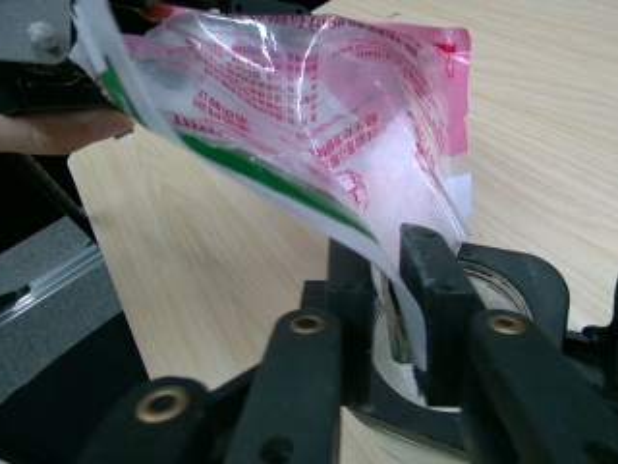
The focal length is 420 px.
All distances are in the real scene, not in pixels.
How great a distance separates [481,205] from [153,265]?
0.796 ft

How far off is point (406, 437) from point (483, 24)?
0.409 metres

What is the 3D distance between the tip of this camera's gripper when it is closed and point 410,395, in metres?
0.056

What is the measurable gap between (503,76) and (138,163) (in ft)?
1.139

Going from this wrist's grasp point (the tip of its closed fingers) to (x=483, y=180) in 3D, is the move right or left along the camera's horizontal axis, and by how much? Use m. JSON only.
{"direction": "right", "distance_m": 0.102}

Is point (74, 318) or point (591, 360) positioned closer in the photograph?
point (591, 360)

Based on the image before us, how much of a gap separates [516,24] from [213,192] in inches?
12.89

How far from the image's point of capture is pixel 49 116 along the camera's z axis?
16.6 cm

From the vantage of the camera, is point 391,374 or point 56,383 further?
point 56,383

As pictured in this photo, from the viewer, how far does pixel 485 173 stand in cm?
28.5

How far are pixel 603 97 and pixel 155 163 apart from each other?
38.8 centimetres

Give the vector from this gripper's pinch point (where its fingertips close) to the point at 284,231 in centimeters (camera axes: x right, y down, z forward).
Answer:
(-3.6, -0.7, 19.8)

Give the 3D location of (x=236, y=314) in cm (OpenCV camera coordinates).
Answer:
(-4.6, 5.3, 27.7)

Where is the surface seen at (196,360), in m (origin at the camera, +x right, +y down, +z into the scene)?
(-0.069, 0.079, 0.265)

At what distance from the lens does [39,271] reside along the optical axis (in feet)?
4.447

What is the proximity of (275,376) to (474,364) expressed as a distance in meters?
0.033

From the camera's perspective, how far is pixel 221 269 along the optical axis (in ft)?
1.002

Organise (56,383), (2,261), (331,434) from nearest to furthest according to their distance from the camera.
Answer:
(331,434) → (56,383) → (2,261)

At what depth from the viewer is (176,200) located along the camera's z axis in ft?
1.215

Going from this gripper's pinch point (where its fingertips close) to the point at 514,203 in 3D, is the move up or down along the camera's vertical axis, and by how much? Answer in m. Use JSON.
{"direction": "up", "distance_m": 0.025}

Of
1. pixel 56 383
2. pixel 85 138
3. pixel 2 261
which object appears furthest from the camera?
pixel 2 261

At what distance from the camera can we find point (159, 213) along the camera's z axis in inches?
14.40

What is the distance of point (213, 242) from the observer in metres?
0.324

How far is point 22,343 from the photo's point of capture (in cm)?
119.4

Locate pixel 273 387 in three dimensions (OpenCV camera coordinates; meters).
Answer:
(-0.005, 0.021, 0.058)

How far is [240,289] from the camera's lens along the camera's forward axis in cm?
28.9

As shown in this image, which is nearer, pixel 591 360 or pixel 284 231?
pixel 591 360
